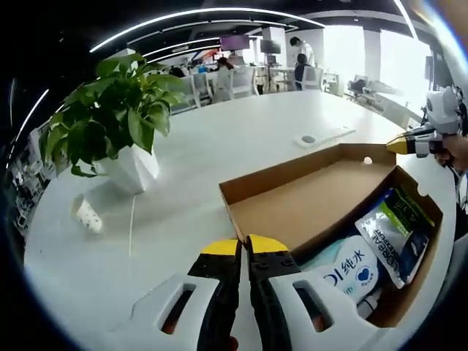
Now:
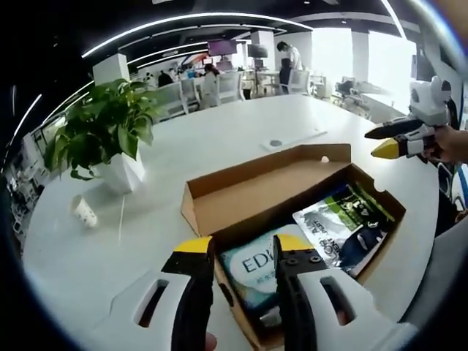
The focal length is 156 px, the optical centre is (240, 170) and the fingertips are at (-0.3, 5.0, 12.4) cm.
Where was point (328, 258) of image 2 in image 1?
[390, 269]
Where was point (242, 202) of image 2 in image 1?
[292, 208]
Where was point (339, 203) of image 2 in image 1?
[392, 209]
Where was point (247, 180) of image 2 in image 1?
[291, 181]
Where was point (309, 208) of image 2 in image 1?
[368, 215]
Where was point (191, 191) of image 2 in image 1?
[225, 196]
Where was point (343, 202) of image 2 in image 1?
[394, 208]
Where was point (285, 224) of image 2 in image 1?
[349, 235]
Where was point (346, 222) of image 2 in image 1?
[400, 229]
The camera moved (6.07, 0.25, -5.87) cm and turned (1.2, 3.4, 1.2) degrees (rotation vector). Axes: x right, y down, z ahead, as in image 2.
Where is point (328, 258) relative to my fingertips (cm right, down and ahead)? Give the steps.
In image 1: (390, 269)
Lens distortion: too large to triangulate
Depth by eye ≈ 14.9 cm
Right of the camera ≈ 11.1 cm
Down from the camera ≈ 11.1 cm
Offset = (right, down, depth) - fingertips = (11.1, 11.1, 14.9) - (-0.3, 5.0, 12.4) = (11.4, 6.1, 2.5) cm
Between the fingers? no
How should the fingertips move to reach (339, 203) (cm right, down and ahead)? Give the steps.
In image 1: (392, 209)
Lens distortion: too large to triangulate
Depth by eye ≈ 21.5 cm
Right of the camera ≈ 16.4 cm
Down from the camera ≈ 5.5 cm
Offset = (right, down, depth) - fingertips = (16.4, 5.5, 21.5) - (-0.3, 5.0, 12.4) = (16.7, 0.5, 9.1) cm
Between the fingers? no
